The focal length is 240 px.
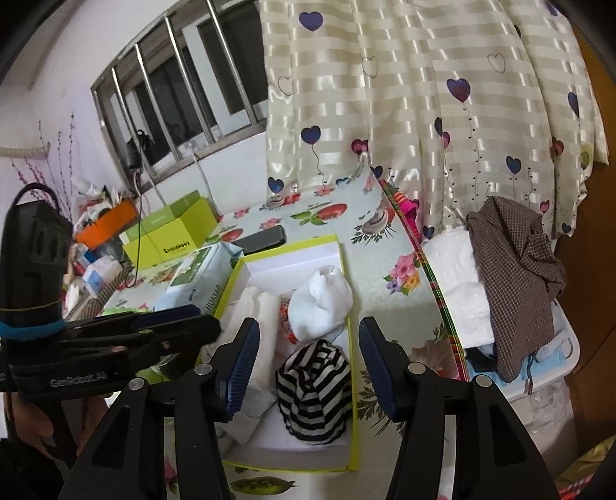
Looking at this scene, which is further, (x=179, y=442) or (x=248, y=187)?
(x=248, y=187)

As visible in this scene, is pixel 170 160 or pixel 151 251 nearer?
pixel 151 251

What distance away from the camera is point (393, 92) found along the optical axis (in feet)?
1.33

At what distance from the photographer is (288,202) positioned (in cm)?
60.8

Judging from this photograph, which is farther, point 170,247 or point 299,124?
point 170,247

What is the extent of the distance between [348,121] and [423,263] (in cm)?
37.6

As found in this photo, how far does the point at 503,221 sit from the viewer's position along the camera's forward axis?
0.38 metres

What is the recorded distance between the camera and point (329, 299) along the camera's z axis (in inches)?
6.97

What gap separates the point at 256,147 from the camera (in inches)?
21.84

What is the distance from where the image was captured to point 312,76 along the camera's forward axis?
36.8 cm

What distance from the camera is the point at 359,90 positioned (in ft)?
1.29

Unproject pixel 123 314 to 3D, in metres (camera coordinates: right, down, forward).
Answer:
(-0.152, 0.043, 0.148)

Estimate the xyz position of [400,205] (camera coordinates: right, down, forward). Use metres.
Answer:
(0.236, -0.143, 0.555)

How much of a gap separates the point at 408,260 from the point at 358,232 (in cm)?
13.3

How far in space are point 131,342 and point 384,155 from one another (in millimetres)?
571

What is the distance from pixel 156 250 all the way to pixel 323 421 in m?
0.60

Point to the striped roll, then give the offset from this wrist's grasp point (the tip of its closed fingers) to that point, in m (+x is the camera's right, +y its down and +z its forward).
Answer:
[314, 389], offset (0.004, 0.059, 0.030)

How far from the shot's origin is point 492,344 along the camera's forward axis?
0.34m
